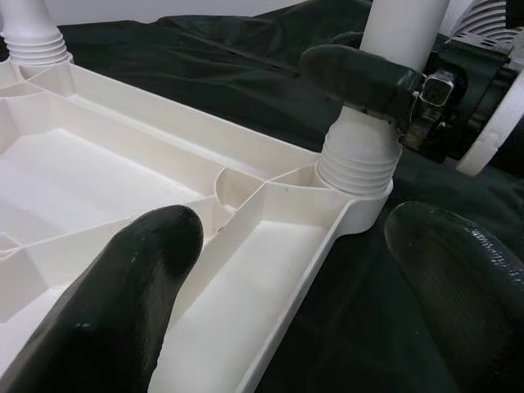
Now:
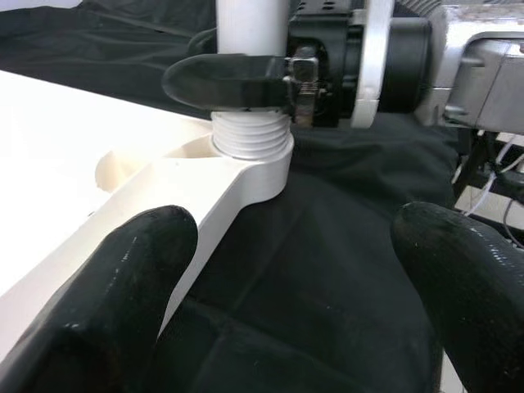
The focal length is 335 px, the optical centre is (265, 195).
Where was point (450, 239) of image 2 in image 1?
on the gripper
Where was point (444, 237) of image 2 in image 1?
on the gripper
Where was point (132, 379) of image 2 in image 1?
on the gripper
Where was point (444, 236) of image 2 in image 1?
on the gripper
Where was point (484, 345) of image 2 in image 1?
on the gripper
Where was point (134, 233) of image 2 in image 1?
on the gripper
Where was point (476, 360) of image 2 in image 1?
on the gripper
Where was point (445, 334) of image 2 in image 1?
on the gripper
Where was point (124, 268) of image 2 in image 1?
on the gripper
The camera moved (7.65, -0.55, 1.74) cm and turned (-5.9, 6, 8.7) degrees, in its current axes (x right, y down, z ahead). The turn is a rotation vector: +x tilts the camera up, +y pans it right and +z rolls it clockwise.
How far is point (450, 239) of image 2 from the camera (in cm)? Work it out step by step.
In image 1: it moves with the camera, so can't triangulate
Estimated depth ~ 7.4 cm
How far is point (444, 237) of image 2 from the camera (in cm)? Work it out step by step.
In image 1: it moves with the camera, so can't triangulate
Estimated depth ~ 7.7 cm
